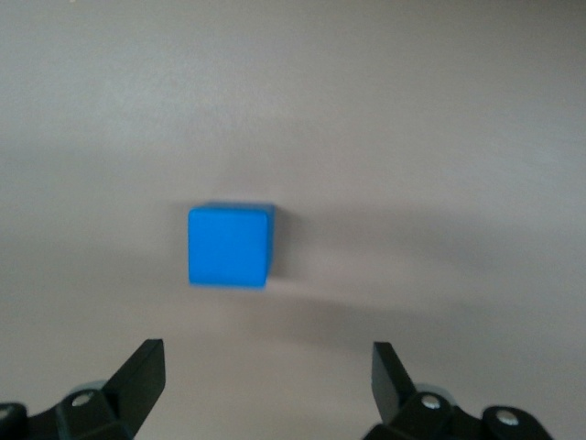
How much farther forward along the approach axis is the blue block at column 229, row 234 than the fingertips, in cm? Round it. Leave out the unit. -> 6
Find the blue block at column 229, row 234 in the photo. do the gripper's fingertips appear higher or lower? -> Lower
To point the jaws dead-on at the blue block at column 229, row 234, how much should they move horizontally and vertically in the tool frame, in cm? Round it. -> 3 left / 4 up
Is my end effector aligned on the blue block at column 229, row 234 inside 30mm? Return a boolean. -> False
